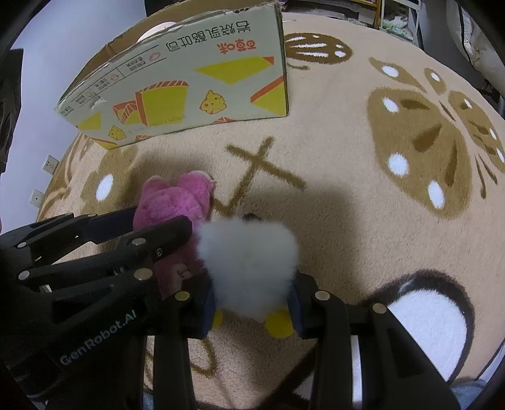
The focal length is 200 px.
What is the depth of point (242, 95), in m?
0.141
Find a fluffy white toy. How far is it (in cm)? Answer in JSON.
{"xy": [249, 261], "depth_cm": 8.9}
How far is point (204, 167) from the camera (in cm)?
16.5
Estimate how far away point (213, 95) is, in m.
0.140
